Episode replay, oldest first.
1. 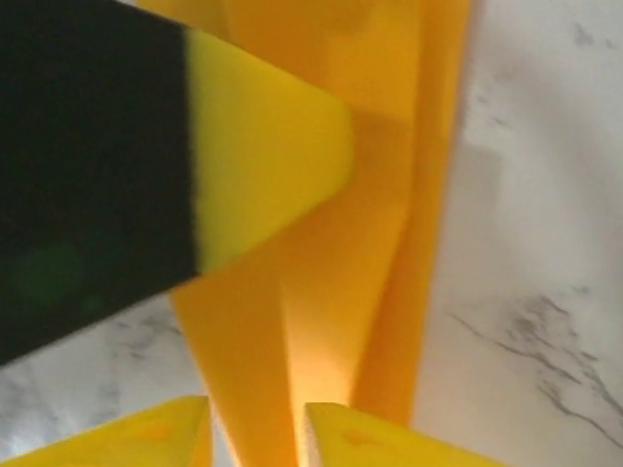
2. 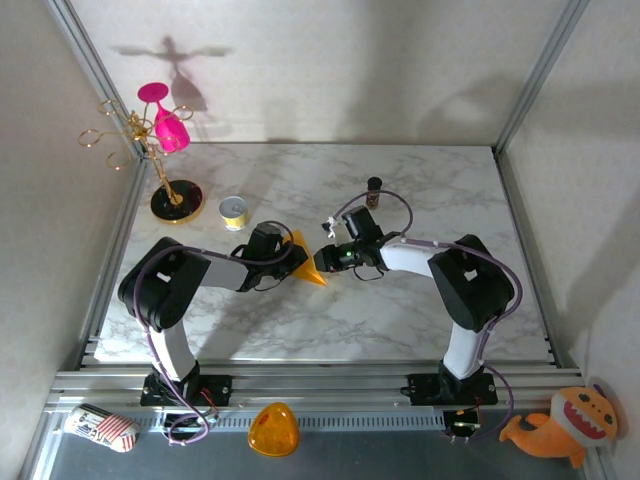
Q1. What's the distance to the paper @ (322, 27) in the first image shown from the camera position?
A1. Roughly 12.8 cm.

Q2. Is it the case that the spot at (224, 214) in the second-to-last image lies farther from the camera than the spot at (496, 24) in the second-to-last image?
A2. Nope

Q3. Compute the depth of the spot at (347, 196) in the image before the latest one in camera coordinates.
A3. Around 12.6 cm.

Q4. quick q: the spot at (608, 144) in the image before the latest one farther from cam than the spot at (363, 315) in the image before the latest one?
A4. Nope

